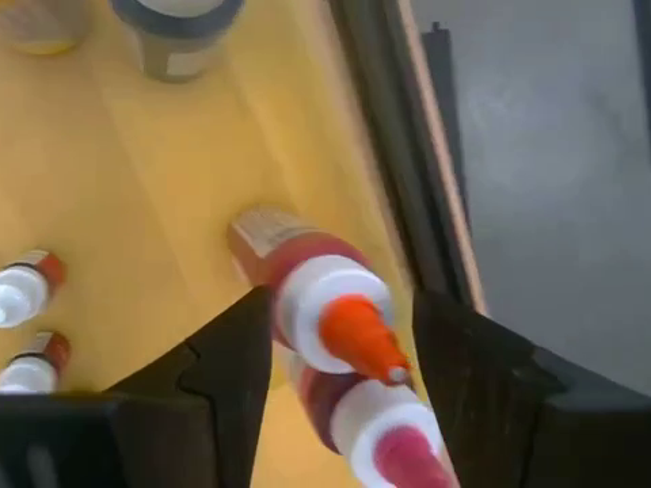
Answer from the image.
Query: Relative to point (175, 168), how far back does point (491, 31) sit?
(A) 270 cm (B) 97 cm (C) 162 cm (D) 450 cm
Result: (B) 97 cm
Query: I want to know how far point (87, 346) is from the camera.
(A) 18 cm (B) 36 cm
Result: (A) 18 cm
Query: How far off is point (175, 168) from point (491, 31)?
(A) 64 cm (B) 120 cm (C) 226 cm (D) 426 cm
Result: (B) 120 cm
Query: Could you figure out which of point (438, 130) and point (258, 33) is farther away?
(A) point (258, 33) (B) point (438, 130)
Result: (B) point (438, 130)
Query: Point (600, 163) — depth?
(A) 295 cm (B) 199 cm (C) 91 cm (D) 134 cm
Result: (D) 134 cm
